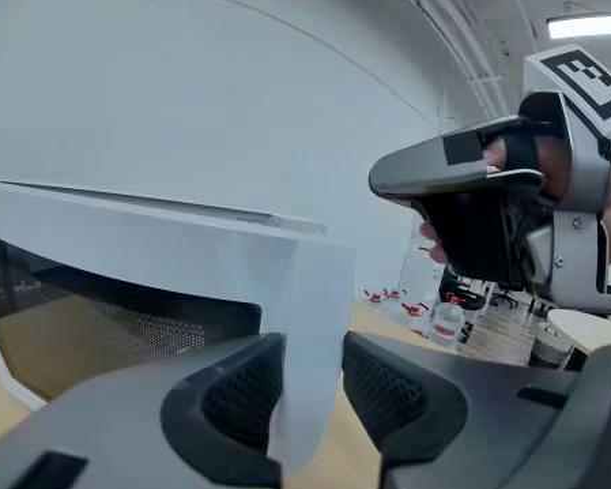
* **measured depth of pixel <338, 214>:** 1.42 m.
* **depth reading for pixel <290, 354>:** 0.09 m.
* **estimated 3D distance, pixel <338, 214> to pixel <417, 259>:** 1.07 m.
* **pixel <154, 188> distance from viewpoint:** 0.83 m.
